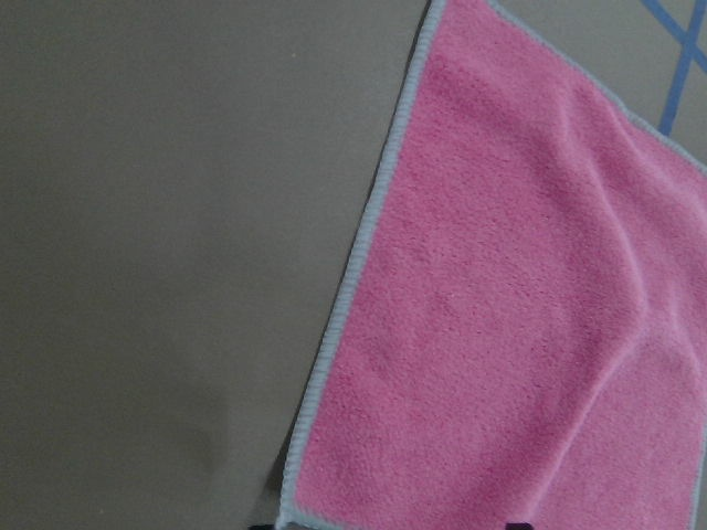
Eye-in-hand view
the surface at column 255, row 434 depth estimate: 7.3in
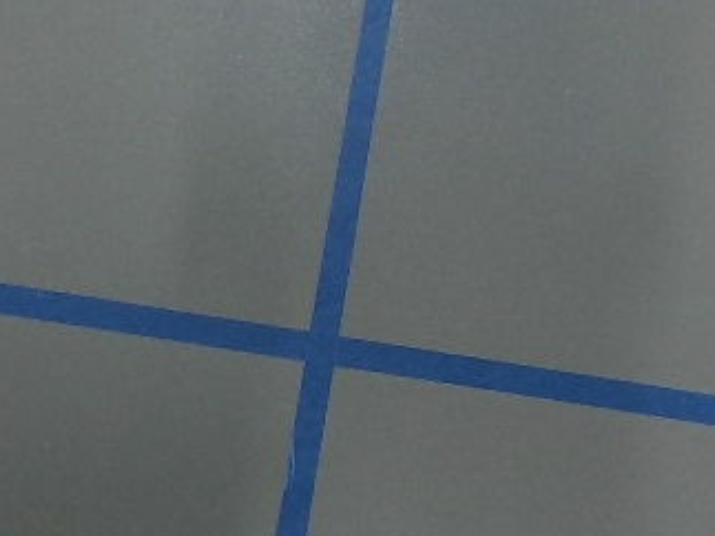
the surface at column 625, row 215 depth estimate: 14.1in
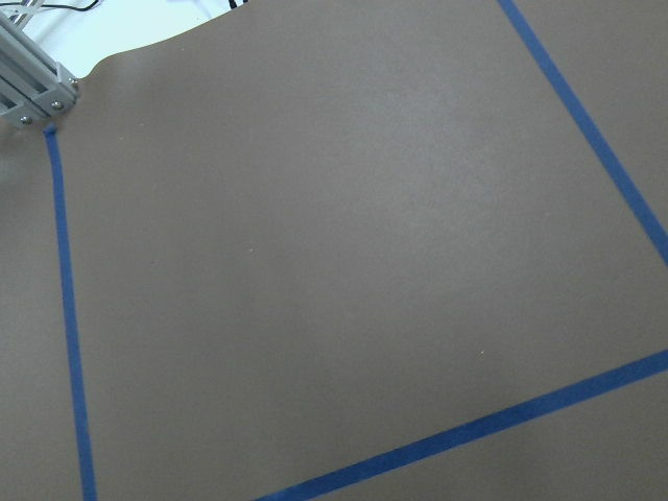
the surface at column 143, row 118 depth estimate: 16.7in
